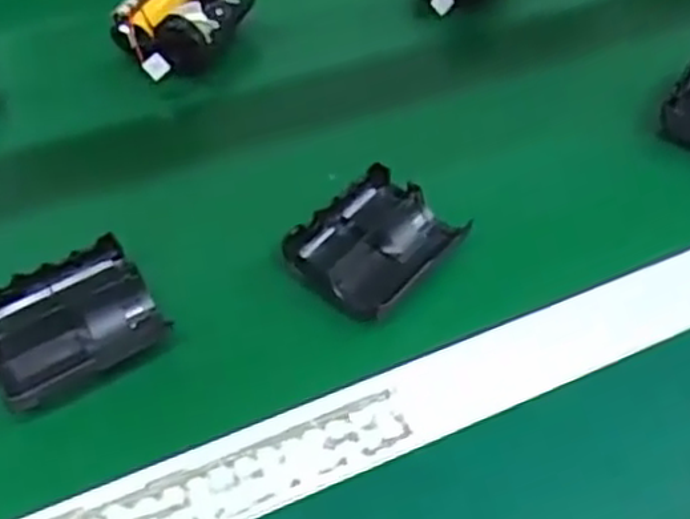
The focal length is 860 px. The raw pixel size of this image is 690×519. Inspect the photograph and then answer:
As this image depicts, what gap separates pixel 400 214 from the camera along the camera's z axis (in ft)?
1.49

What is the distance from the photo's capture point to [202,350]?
0.59 metres

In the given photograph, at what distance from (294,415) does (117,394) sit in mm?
212

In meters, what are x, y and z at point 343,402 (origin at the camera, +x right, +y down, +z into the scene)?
(-0.001, 0.067, 0.402)

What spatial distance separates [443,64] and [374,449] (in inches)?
12.47

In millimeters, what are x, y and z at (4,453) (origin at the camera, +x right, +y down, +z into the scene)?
(-208, 118, 536)

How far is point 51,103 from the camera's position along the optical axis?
2.360 feet

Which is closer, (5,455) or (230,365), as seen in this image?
(5,455)

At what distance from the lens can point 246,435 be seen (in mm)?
389

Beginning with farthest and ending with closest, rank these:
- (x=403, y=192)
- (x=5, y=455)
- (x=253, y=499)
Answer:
(x=5, y=455), (x=403, y=192), (x=253, y=499)

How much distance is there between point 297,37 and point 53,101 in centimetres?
21.0

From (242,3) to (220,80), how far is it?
5.5 centimetres

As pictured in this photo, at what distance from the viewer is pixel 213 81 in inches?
22.24

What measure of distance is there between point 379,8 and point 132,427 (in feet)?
1.29

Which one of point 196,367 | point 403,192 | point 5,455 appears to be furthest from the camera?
point 196,367

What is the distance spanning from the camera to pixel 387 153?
1.996 feet

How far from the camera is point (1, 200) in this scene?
541 millimetres

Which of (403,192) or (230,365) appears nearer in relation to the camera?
(403,192)

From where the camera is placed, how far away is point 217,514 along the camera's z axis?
367 millimetres

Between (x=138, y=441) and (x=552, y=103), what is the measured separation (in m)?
0.37

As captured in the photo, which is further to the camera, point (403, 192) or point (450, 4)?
point (450, 4)

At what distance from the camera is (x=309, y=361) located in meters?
0.61

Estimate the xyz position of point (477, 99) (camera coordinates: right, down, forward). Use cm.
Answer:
(9.6, -11.5, 61.3)
